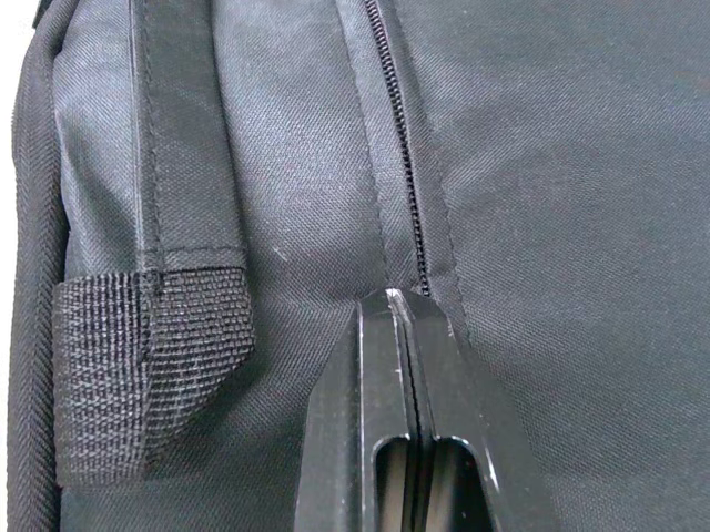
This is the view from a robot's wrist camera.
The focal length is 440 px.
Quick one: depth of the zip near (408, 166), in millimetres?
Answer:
The camera is 106 mm from the zip near (408, 166).
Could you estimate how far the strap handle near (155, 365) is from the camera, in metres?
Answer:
0.081 m, roughly.
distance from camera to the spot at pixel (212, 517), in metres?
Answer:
The spot at pixel (212, 517) sits about 0.088 m away.
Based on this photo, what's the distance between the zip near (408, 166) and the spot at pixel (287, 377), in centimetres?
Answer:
That's roughly 5.7 cm.
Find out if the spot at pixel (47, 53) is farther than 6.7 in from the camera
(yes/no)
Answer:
No.
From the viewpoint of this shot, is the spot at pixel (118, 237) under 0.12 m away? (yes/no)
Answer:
Yes.
